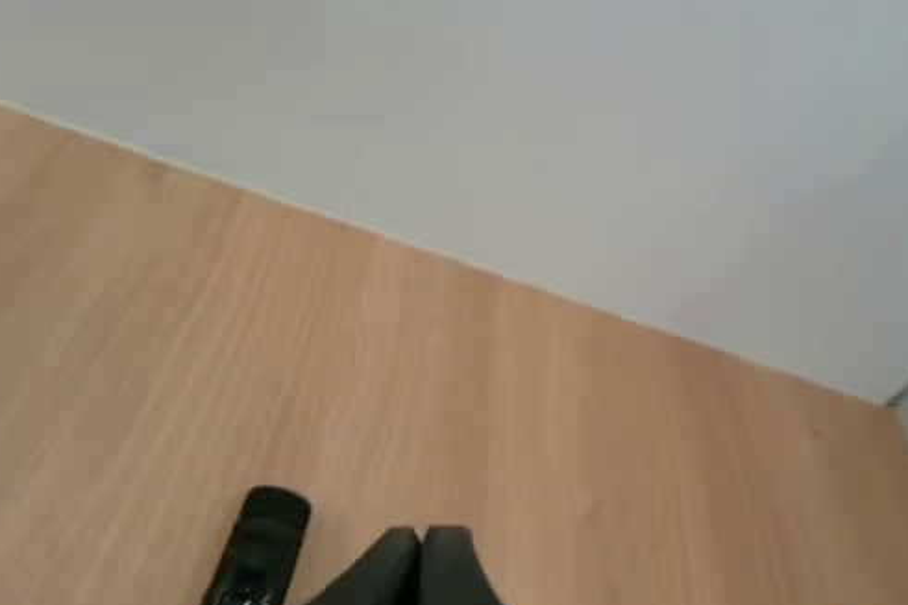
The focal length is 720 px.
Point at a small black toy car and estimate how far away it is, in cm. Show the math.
Pixel: (257, 563)
Edge pixels: (220, 556), (291, 579)
Size in the image = √((291 - 220)² + (579 - 556)²) = 75 px
Actual size ≈ 2.8 cm
Depth = focal length · actual size / size in the image = 720 · 2.8 / 75 = 26.9 cm
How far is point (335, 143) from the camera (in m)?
0.404
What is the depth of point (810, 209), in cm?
42.9
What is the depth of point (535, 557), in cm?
33.8
